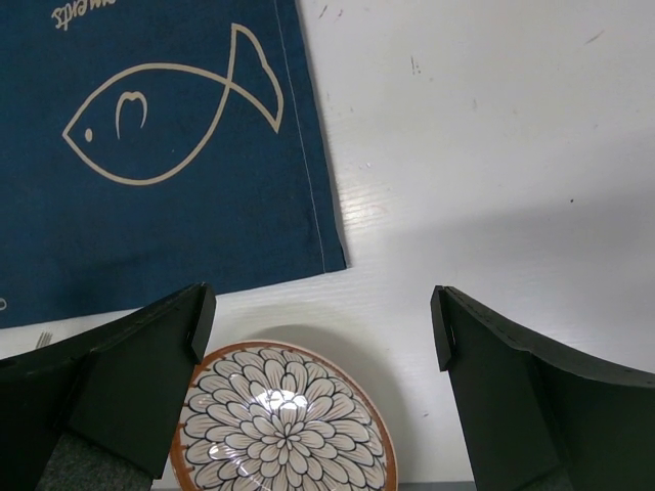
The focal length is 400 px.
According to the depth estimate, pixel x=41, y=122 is 0.398 m from the camera.
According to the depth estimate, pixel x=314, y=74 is 0.324 m from the camera.
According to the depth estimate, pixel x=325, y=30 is 0.317 m from the camera.
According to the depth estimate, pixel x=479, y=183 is 0.301 m from the camera.
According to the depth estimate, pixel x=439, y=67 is 0.299 m from the camera.
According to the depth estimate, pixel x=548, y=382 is 0.071 m from the camera.
